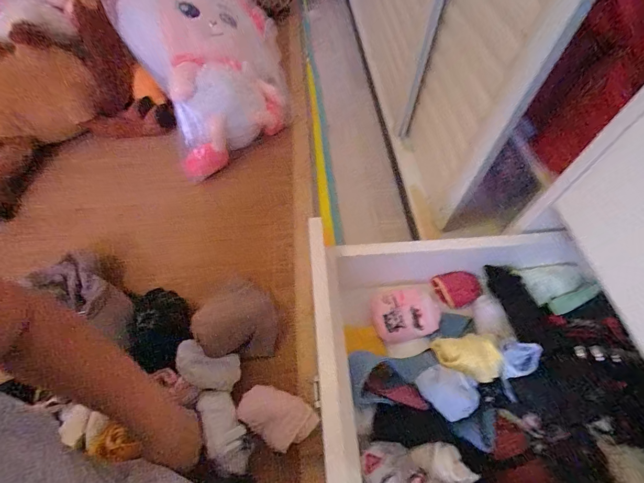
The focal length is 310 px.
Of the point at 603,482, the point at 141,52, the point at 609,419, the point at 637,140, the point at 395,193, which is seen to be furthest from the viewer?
the point at 141,52

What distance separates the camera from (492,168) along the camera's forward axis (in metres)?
0.51

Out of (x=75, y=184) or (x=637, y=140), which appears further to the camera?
(x=75, y=184)

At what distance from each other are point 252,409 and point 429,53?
0.74 m

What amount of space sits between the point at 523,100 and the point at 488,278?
268 mm

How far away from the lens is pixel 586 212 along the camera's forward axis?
1.266 ft

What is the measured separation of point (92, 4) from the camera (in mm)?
695

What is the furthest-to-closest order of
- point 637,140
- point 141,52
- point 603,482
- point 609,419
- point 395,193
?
1. point 141,52
2. point 395,193
3. point 609,419
4. point 603,482
5. point 637,140

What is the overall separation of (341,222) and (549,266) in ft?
1.30

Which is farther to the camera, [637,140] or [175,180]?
[175,180]

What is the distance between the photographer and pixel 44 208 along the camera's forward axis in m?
0.69

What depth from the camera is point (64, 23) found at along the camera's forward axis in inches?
29.82

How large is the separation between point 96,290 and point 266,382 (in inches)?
12.43

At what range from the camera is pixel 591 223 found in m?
0.38

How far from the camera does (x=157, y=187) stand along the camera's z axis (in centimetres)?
72.1

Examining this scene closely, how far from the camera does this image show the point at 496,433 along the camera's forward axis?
1.300 feet

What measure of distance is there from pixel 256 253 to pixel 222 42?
1.855 feet

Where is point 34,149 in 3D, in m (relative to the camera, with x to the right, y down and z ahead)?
(-0.660, -0.212, 0.716)

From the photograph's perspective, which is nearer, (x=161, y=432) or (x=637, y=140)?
(x=637, y=140)

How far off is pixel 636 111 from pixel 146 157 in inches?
33.53

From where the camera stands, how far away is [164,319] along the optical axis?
0.48 m

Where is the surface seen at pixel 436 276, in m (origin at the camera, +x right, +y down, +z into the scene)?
(0.193, 0.058, 0.522)

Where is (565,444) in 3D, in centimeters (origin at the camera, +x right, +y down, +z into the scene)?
(30.6, 25.5, 39.1)
